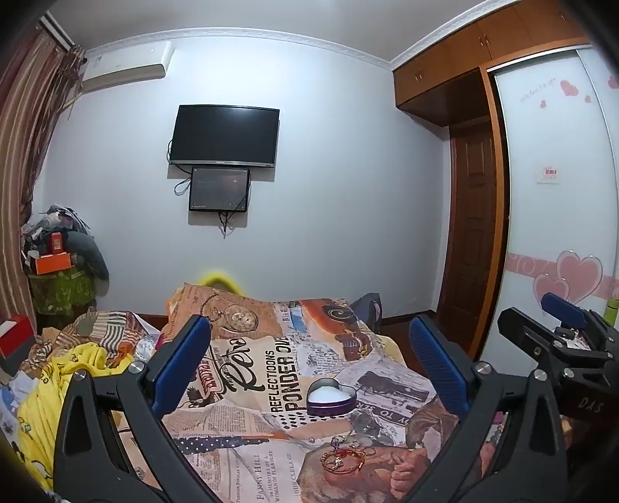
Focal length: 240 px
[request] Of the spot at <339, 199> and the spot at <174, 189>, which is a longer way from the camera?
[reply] The spot at <339, 199>
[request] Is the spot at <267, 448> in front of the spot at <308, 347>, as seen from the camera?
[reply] Yes
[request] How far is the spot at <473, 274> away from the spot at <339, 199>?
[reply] 1.4 m
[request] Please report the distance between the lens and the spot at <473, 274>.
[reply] 1.8 m
